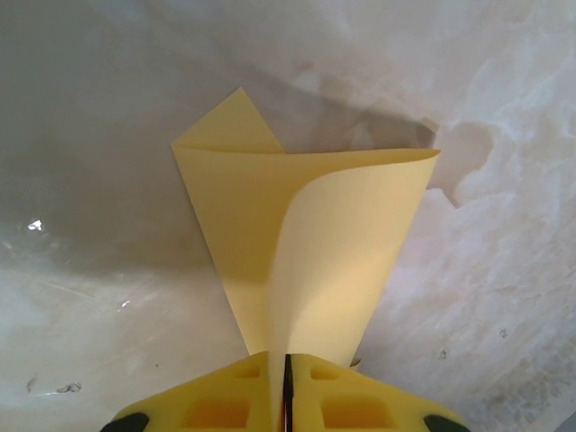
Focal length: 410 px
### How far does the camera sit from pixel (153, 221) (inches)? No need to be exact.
around 4 inches

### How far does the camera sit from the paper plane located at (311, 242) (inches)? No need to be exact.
around 4 inches

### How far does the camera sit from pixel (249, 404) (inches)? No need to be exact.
around 3 inches

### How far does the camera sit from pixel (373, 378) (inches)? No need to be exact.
around 7 inches

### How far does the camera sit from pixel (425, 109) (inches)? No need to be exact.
around 4 inches

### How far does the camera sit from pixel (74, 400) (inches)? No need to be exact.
around 4 inches

